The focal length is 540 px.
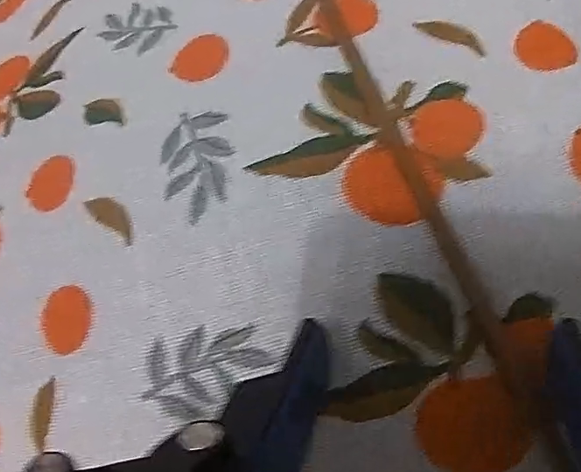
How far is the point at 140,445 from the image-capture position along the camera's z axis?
13.5cm

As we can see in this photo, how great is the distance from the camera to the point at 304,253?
5.63 inches

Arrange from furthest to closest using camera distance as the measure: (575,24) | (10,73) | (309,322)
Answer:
(10,73) → (575,24) → (309,322)

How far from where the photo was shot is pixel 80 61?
19.6cm

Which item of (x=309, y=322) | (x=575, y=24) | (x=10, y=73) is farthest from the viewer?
(x=10, y=73)

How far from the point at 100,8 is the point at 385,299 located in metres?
0.171

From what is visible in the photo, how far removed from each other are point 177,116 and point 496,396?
127mm

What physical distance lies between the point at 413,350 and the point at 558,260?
0.044 meters

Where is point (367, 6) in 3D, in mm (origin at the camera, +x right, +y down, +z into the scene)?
(23, -78, 170)

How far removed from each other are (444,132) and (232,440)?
103 mm

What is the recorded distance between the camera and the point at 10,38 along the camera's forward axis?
0.218 meters

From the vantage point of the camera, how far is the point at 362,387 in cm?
12.7

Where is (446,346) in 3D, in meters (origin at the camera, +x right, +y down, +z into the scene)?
(0.037, 0.027, 0.125)

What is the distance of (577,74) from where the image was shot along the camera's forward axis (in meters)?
0.142

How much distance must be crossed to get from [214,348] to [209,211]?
3.9cm

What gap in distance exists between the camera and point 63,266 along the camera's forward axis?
0.162 m

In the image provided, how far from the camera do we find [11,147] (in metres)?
0.189

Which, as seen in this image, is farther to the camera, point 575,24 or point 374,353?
point 575,24

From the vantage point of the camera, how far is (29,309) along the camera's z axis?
6.30 inches

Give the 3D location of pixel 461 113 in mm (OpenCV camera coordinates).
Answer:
(49, -36, 146)

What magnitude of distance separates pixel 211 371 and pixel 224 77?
0.093 meters

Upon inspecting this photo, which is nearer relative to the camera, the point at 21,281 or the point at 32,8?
the point at 21,281
